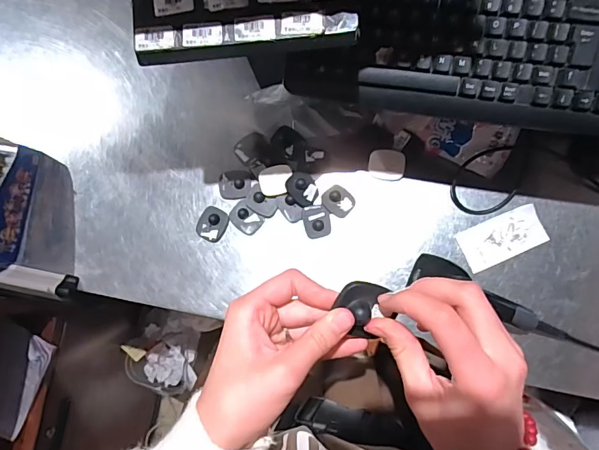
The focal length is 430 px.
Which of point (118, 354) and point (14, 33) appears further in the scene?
point (118, 354)

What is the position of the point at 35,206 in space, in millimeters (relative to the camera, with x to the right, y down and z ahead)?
(-405, -28, 666)

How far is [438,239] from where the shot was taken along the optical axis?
0.598 metres

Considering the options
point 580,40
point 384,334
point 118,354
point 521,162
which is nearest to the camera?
point 384,334

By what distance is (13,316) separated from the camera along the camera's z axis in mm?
774

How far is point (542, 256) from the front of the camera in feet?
1.877

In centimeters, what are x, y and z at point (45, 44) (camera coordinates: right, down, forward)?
(-41.1, -29.1, 70.4)

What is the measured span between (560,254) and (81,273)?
0.667m

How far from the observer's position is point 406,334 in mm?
283

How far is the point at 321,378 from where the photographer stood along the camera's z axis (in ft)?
1.370

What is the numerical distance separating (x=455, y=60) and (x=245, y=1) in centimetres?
20.5

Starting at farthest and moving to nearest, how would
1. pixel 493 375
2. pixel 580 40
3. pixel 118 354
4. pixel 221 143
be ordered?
pixel 118 354 → pixel 221 143 → pixel 580 40 → pixel 493 375

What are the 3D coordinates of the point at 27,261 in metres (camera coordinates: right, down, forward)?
(-0.414, 0.055, 0.660)

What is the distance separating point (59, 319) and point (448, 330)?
2.677ft

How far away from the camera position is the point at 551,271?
569 mm

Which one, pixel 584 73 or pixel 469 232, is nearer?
pixel 584 73

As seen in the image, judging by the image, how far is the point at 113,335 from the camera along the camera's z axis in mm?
1111

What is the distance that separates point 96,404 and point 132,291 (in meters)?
0.629

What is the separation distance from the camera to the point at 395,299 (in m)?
0.270

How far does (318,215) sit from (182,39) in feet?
0.967

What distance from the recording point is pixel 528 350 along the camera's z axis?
0.569 m

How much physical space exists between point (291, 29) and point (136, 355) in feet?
3.311

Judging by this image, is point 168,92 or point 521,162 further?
point 168,92
